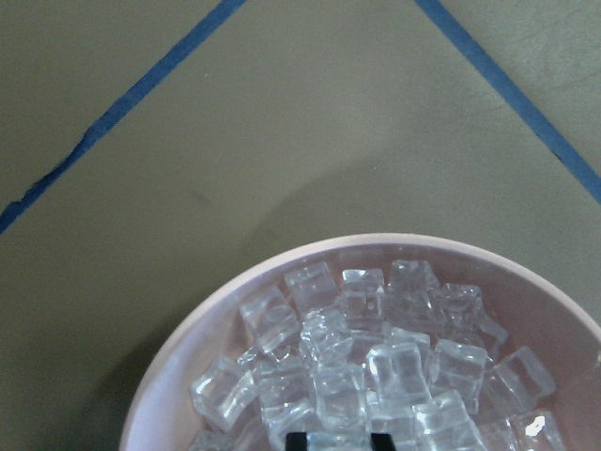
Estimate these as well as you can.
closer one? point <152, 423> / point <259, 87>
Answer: Looking at point <152, 423> and point <259, 87>, the camera sits closer to point <152, 423>.
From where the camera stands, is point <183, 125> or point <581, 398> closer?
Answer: Between point <581, 398> and point <183, 125>, the nearer to the camera turns out to be point <581, 398>.
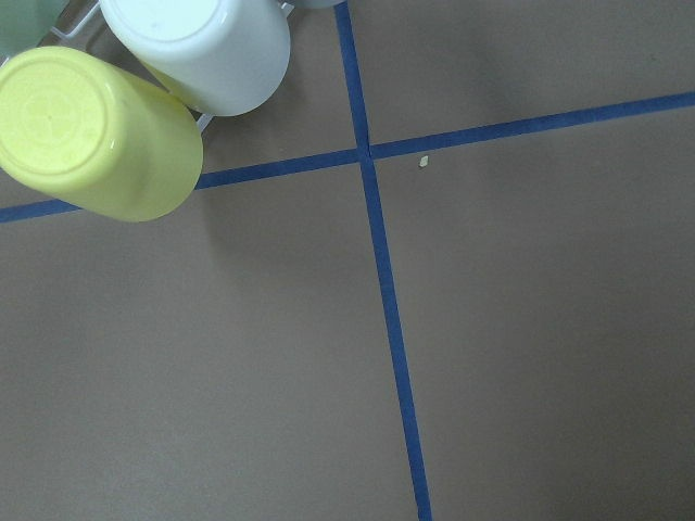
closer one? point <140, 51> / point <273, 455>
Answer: Looking at point <140, 51> and point <273, 455>, the camera sits closer to point <140, 51>.
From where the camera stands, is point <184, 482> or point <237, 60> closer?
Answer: Between point <237, 60> and point <184, 482>, the nearer to the camera turns out to be point <237, 60>.
